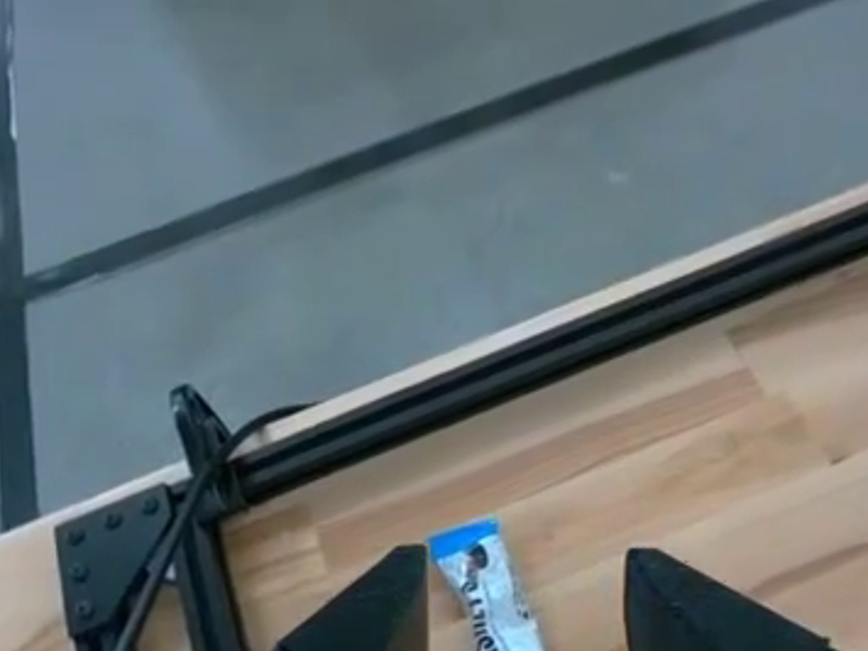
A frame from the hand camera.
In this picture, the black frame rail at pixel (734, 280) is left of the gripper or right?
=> right
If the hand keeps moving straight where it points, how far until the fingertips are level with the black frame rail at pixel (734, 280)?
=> 12.5 inches
